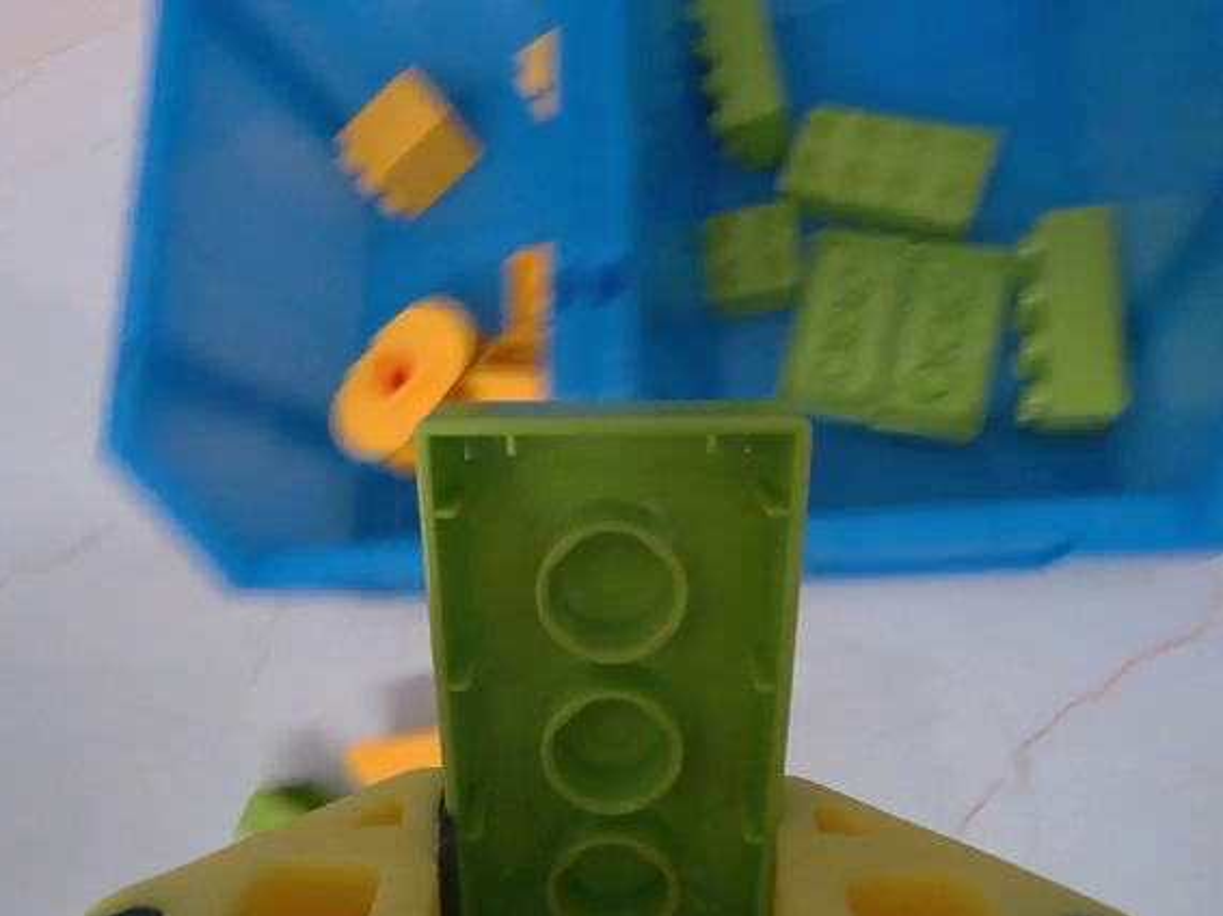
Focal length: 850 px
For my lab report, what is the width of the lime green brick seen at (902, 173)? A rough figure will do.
Width-wise, the lime green brick seen at (902, 173) comes in at 4 cm.
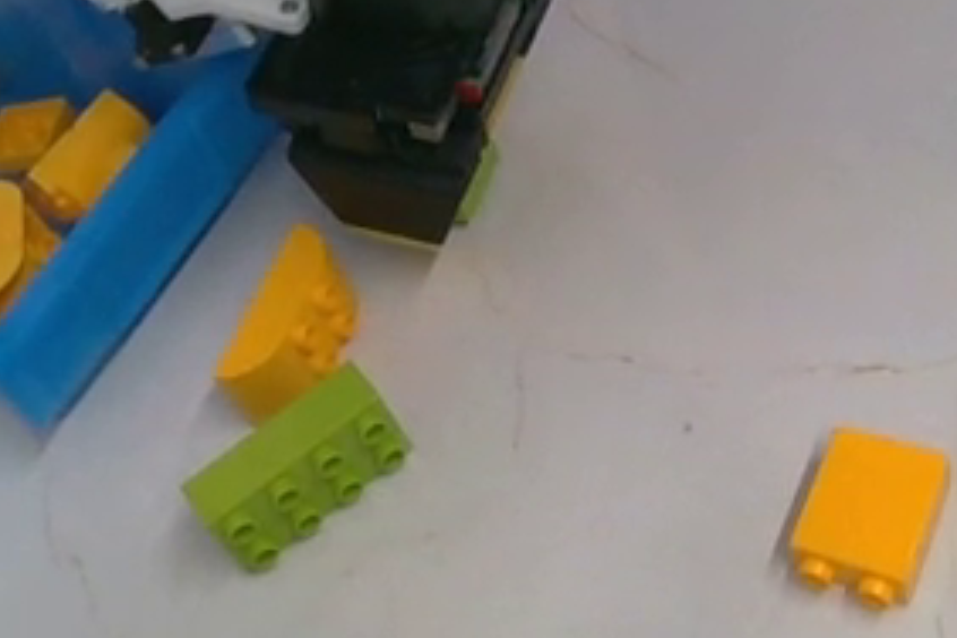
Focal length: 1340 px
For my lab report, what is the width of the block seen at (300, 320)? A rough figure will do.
Width-wise, the block seen at (300, 320) comes in at 4 cm.
